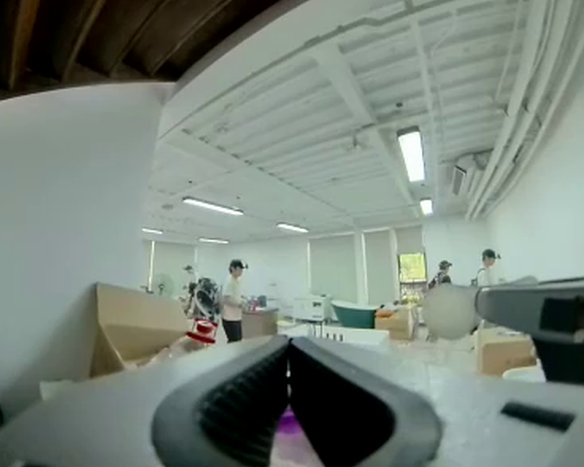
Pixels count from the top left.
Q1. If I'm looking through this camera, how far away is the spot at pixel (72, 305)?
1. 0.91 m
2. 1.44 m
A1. 1. 0.91 m

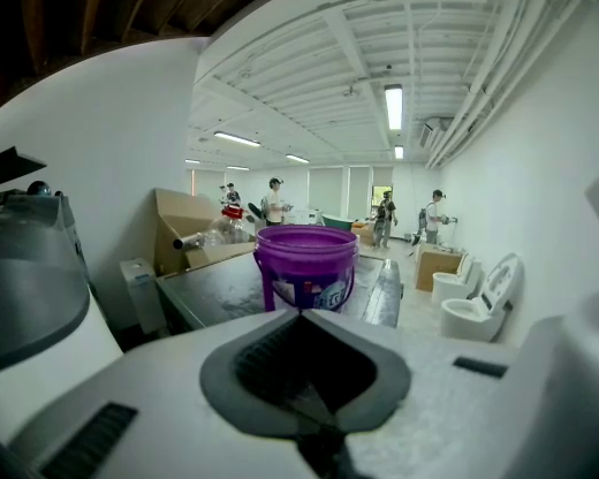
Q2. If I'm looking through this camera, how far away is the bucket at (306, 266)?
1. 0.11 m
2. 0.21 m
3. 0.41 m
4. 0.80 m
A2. 2. 0.21 m

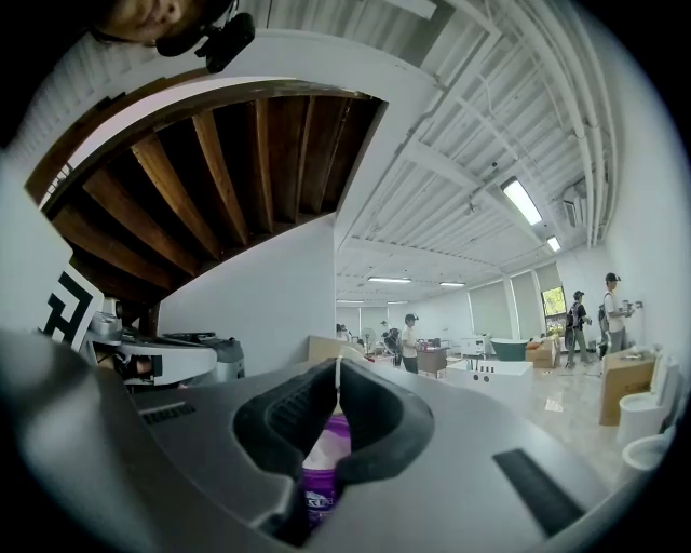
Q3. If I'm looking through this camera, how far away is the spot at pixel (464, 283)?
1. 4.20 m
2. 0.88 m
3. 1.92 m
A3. 1. 4.20 m

